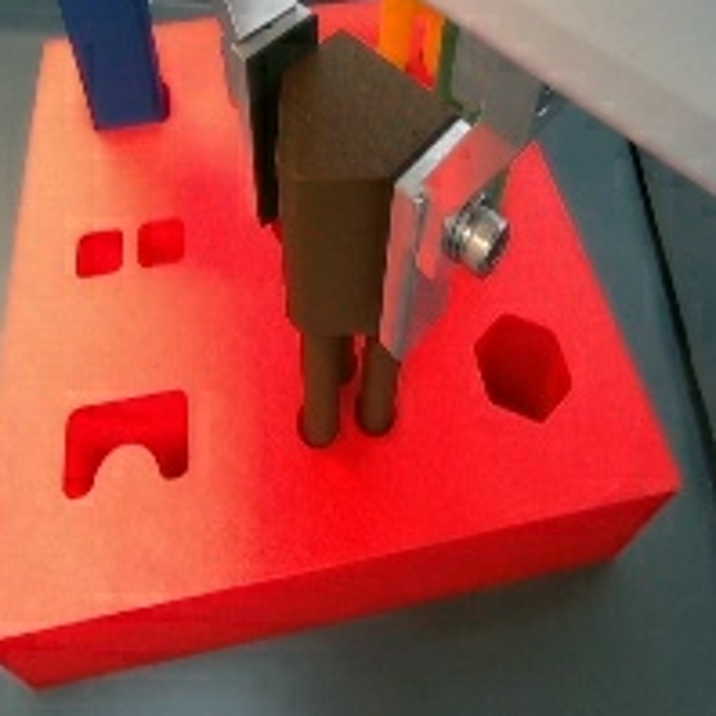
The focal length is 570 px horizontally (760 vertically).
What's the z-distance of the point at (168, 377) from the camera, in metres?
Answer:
0.20
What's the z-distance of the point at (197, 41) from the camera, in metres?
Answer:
0.29
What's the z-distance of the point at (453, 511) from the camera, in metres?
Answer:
0.19
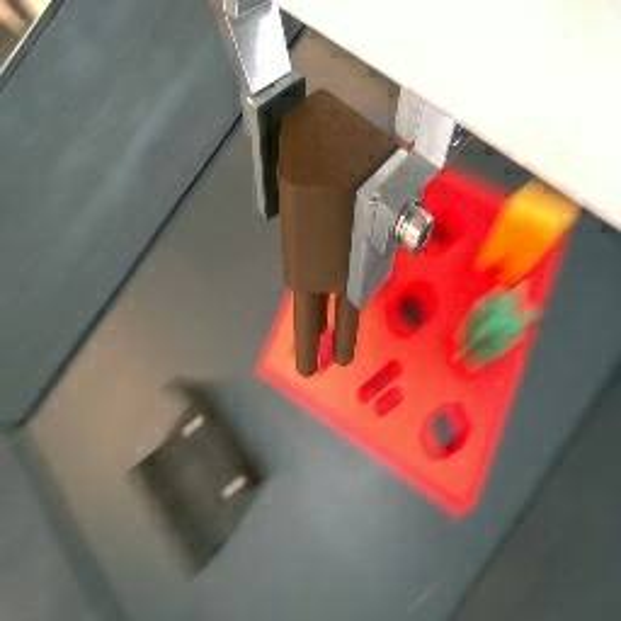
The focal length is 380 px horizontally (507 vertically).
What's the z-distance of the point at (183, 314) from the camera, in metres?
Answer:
0.50
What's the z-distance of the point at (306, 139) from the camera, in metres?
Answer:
0.13
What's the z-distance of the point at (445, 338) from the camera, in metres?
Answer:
0.38
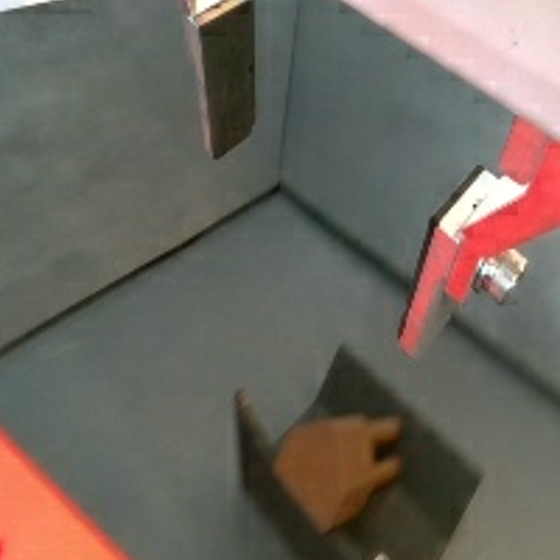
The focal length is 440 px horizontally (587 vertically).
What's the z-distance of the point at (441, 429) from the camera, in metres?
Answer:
0.34
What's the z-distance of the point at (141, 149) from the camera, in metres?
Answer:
0.45
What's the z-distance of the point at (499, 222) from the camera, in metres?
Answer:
0.09
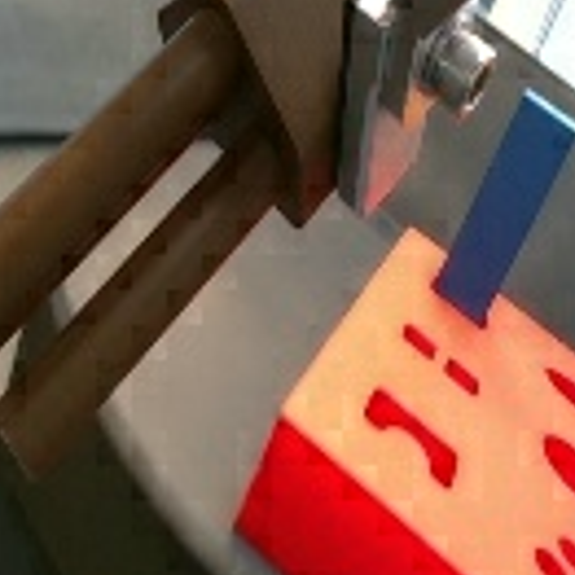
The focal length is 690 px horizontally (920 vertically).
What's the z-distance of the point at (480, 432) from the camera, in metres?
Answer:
0.33
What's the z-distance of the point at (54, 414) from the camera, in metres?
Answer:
0.11
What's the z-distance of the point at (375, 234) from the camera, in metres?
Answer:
0.57
